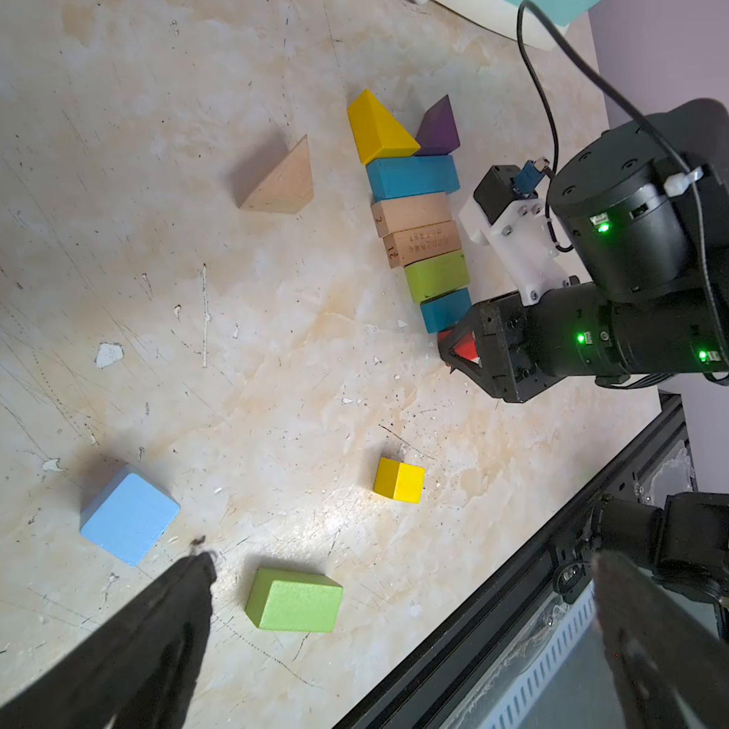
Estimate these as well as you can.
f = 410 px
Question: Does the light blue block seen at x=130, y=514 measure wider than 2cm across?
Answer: yes

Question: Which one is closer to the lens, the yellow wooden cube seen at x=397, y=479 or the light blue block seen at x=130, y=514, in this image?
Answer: light blue block

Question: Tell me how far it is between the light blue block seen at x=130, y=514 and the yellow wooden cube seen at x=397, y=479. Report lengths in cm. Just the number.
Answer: 16.2

